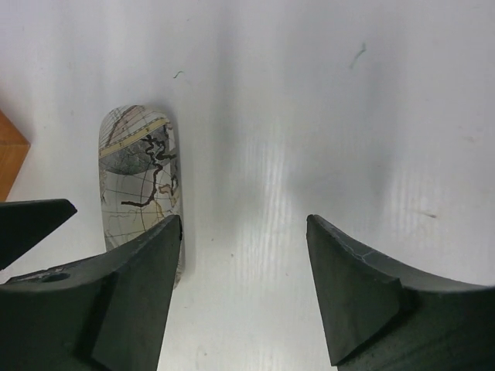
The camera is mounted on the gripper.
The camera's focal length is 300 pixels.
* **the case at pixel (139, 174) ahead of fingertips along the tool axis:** 2.6 in
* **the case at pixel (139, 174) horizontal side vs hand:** left
